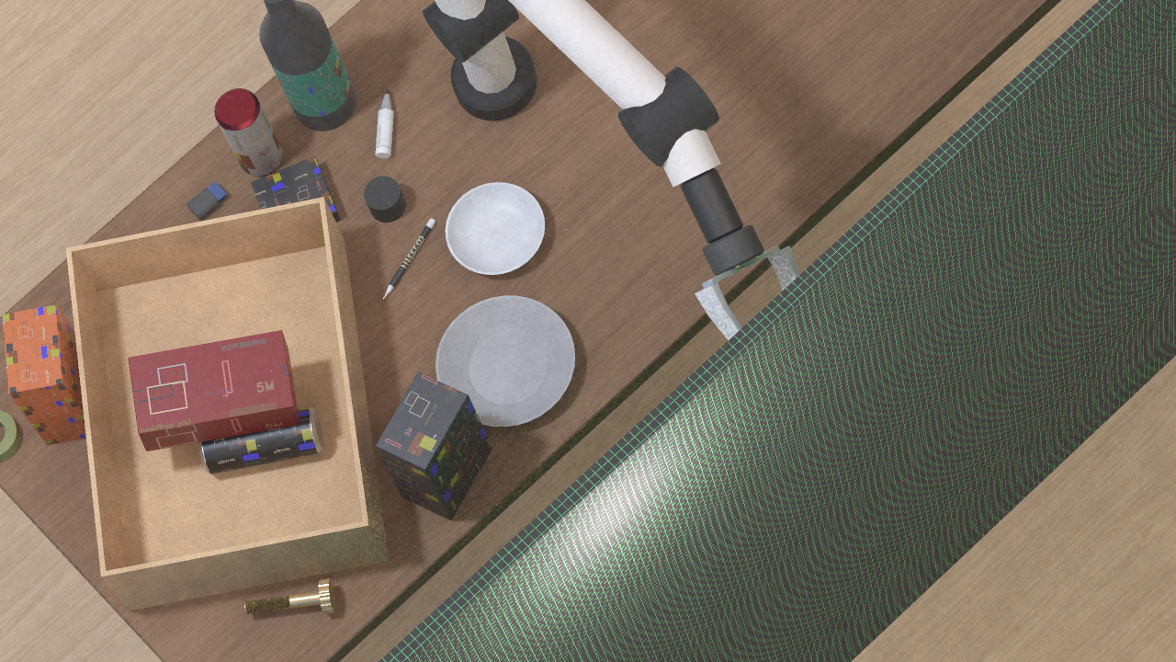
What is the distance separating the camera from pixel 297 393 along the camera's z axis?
4.484 metres

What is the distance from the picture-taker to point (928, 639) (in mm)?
5085

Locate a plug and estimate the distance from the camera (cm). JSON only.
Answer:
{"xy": [207, 200], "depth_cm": 457.8}

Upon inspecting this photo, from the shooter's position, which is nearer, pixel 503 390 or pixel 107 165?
pixel 503 390

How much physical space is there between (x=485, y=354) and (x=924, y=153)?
1.082 m

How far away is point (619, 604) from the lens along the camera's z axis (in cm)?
430.4

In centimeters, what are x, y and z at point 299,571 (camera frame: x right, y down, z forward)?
(-32.1, 26.7, 438.2)

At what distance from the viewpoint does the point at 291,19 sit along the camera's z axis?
14.435ft

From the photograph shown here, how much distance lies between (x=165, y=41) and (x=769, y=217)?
1379mm

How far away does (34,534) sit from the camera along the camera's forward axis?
17.436ft

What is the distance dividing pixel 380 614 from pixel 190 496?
26.5cm

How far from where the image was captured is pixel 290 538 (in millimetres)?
4291

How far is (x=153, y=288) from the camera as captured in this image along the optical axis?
14.957 feet

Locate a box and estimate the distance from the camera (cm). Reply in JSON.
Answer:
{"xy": [434, 446], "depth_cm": 425.9}

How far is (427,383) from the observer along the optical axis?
428.8 cm

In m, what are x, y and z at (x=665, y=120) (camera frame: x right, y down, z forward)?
(0.083, -0.223, 4.187)

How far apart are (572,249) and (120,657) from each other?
1079mm
